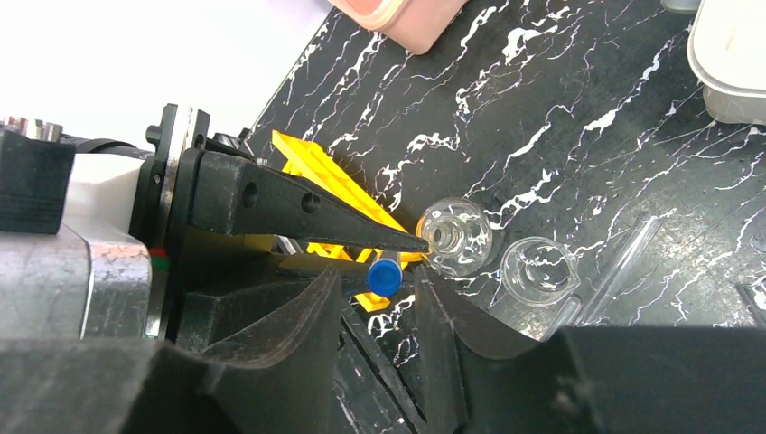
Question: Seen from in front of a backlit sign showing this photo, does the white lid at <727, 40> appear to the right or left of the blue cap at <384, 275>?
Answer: right

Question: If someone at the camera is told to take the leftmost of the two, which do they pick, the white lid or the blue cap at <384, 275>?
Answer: the blue cap

